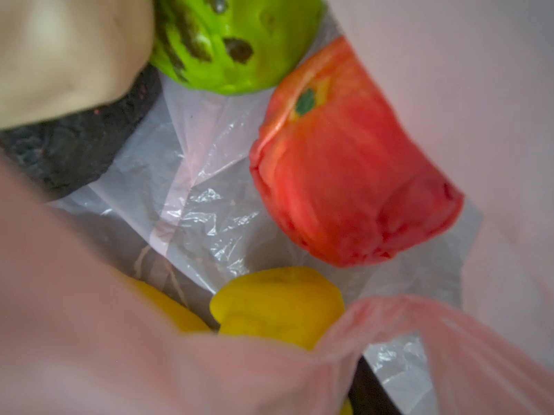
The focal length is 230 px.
* **estimated 3D distance, the point at [128, 261] to the point at [368, 290]:** 4.9 inches
* **estimated 3D distance, the point at [251, 302] to the point at [207, 152]:** 2.7 inches
* **estimated 3D distance, the point at [191, 20] to the point at [197, 29]:** 0.1 inches
* **closer one (the point at [379, 281], the point at [251, 302]):** the point at [251, 302]
* **distance from camera to the point at [197, 29]:** 2.6 inches
* **lens-to-point at [191, 20] distance:** 2.6 inches
* **the point at [207, 152] range from camera:** 4.5 inches
